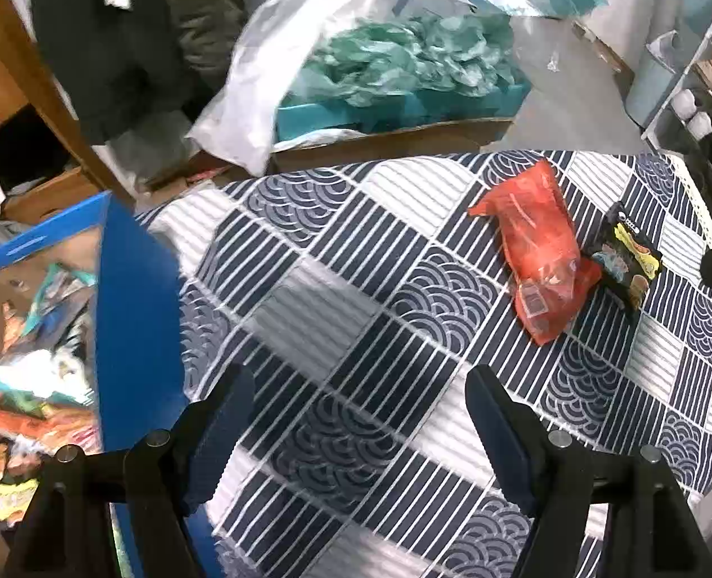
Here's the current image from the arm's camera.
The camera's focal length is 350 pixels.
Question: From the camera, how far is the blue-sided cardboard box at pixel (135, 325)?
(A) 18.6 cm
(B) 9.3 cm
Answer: A

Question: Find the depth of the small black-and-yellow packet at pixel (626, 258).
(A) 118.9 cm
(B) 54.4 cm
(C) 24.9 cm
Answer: C

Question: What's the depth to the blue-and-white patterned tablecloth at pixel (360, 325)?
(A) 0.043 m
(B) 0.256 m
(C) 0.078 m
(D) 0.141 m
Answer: B

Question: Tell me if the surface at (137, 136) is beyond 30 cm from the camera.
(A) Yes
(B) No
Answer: A

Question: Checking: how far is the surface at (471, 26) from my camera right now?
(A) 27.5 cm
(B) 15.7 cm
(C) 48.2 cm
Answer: A

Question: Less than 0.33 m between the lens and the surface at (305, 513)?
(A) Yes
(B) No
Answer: A

